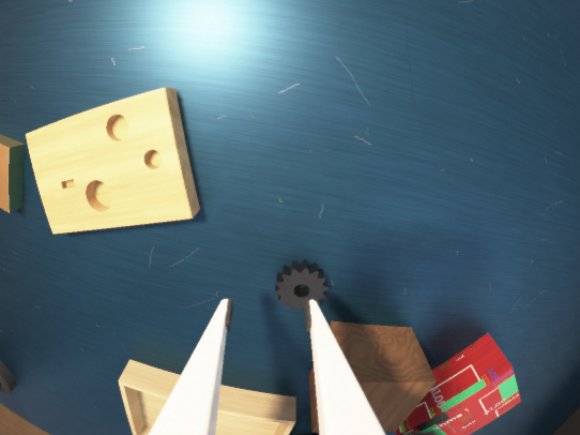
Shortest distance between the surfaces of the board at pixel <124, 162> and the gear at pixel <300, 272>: 59 mm
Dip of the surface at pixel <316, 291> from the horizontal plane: 0°
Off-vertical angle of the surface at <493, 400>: 90°
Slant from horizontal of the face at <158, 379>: 90°
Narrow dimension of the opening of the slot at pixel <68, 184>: 5 mm
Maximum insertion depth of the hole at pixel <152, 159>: 7 mm
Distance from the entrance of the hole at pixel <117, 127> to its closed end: 6 mm
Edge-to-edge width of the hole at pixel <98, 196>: 19 mm
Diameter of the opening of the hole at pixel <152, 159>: 11 mm
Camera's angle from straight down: 21°
